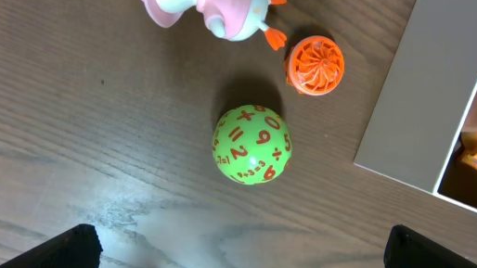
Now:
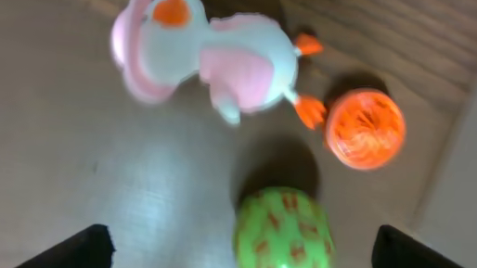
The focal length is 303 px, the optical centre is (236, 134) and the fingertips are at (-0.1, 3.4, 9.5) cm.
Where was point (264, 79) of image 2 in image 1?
[244, 7]
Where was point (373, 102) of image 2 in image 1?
[323, 45]
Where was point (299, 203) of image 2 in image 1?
[267, 110]
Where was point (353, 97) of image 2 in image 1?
[308, 41]
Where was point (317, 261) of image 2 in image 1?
[279, 151]
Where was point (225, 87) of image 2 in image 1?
[215, 10]
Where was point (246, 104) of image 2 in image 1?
[230, 25]
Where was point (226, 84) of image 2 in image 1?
[217, 8]
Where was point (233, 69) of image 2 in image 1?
out of view
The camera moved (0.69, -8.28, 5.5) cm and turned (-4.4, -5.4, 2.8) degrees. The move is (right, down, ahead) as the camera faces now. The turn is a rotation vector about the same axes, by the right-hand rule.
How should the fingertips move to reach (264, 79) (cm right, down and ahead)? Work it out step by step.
Same point in image 1: (244, 7)
Lens distortion: small
With the camera's turn undone = (244, 7) rotated by (4.4, 5.4, -2.8) degrees = (266, -23)
Shift in y = -23 − 79 = -102 px
Pixels from centre = -23 − 134 = -157 px
Depth = (focal length × move down − pixels from centre × move ahead) ÷ shift = (303 × (-8.28) − (-157) × 5.5) ÷ (-102) = (-2508.84 − (-863.5)) ÷ (-102) = -1645.34 ÷ (-102) = 16.1 cm
Right of the camera = (x − centre x) × depth ÷ focal length = (264 − 236) × 16.1 ÷ 303 = 1.5 cm
Down from the camera = (y − centre y) × depth ÷ focal length = (79 − 134) × 16.1 ÷ 303 = -2.9 cm
From the fingertips = (right, down, depth) − fingertips = (1.5, -2.9, 16.1) − (-0.1, 3.4, 9.5) = (1.6, -6.3, 6.6) cm
Between the fingers? no
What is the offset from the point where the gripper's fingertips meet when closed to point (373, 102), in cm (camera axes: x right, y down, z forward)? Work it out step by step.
Same point in image 1: (323, 45)
Lens distortion: small
With the camera's turn undone = (323, 45) rotated by (4.4, 5.4, -2.8) degrees = (352, 11)
Shift in y = 11 − 102 = -91 px
Pixels from centre = 11 − 134 = -123 px
Depth = (focal length × move down − pixels from centre × move ahead) ÷ shift = (303 × (-8.28) − (-123) × 5.5) ÷ (-91) = (-2508.84 − (-676.5)) ÷ (-91) = -1832.34 ÷ (-91) = 20.1 cm
Right of the camera = (x − centre x) × depth ÷ focal length = (373 − 236) × 20.1 ÷ 303 = 9.1 cm
Down from the camera = (y − centre y) × depth ÷ focal length = (102 − 134) × 20.1 ÷ 303 = -2.1 cm
From the fingertips = (right, down, depth) − fingertips = (9.1, -2.1, 20.1) − (-0.1, 3.4, 9.5) = (9.2, -5.5, 10.6) cm
Between the fingers? no
